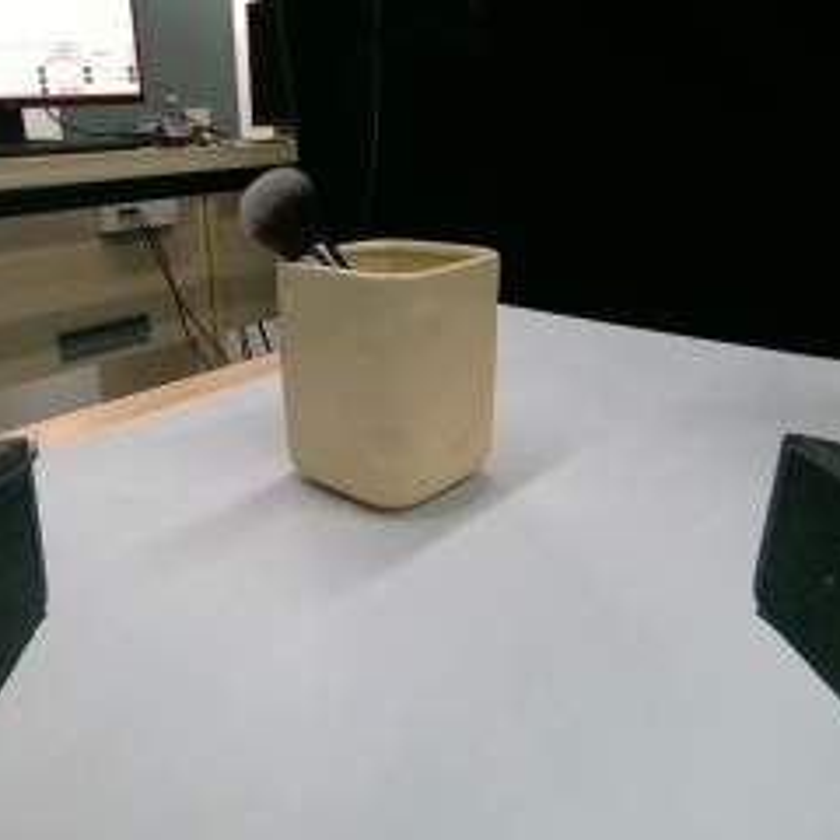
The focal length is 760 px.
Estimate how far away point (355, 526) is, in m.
0.339
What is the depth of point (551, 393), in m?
0.490
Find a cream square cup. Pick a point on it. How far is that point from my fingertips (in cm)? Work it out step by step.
Where the fingertips would meet: pixel (380, 470), depth ~ 11.4 cm
Cream square cup: pixel (390, 320), depth ~ 30.8 cm
Forward = object depth - fingertip depth = 30.8 - 11.4 = 19.4 cm
Right of the fingertips ~ 2.0 cm
Down from the fingertips ~ -4.8 cm
Distance = sqrt(forward**2 + right**2 + down**2) = sqrt(19.4**2 + 2.0**2 + (-4.8)**2) = 20.1 cm
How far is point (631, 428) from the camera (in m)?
0.428
